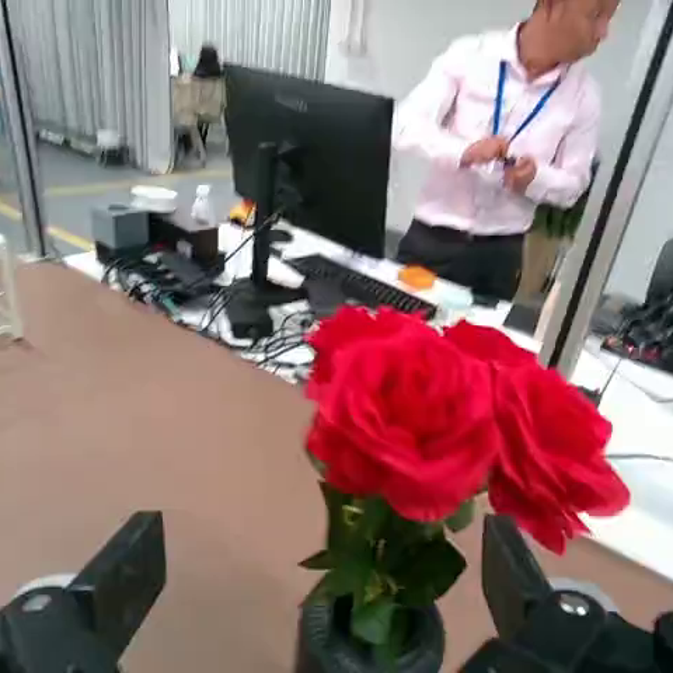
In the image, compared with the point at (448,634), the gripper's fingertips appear higher.
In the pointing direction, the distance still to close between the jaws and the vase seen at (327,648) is 174 millimeters.
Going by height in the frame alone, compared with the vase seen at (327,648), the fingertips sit higher.
